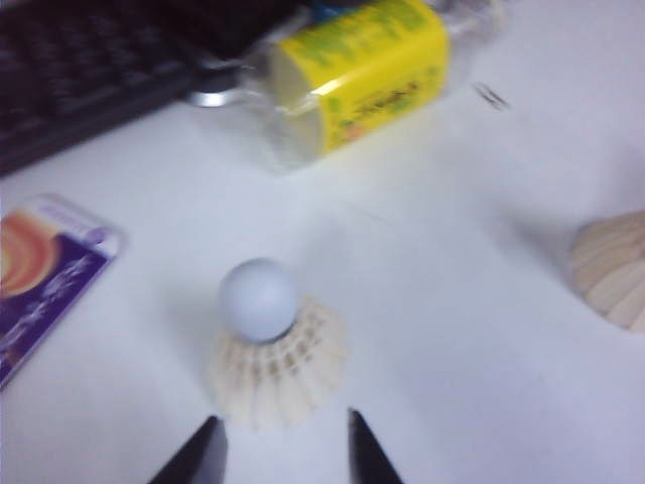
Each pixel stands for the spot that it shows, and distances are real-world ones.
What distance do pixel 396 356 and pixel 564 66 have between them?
0.236 metres

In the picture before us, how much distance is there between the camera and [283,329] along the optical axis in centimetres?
15.4

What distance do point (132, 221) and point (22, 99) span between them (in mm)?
99

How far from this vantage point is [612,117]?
0.288 metres

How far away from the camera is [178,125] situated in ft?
0.956

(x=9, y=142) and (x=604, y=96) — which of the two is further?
(x=604, y=96)

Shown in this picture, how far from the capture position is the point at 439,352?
0.710 ft

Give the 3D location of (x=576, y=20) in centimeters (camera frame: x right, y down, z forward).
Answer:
(18.0, -16.3, 33.5)

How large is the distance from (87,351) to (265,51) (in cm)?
17.4

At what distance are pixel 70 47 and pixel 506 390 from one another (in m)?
0.317

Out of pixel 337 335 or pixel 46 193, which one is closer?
pixel 337 335

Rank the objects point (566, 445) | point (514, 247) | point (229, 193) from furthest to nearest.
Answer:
point (229, 193)
point (514, 247)
point (566, 445)

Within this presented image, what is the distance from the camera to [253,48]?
1.051 feet

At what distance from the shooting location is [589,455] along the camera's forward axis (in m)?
0.194

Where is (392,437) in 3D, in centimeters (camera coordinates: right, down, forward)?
(2.7, 8.4, 19.8)

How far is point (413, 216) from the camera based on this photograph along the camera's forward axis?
0.254 m

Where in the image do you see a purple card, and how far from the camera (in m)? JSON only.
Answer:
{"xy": [40, 273], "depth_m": 0.234}

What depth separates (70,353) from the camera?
21.8 centimetres

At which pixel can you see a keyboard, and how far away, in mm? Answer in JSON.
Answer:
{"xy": [82, 71], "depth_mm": 275}
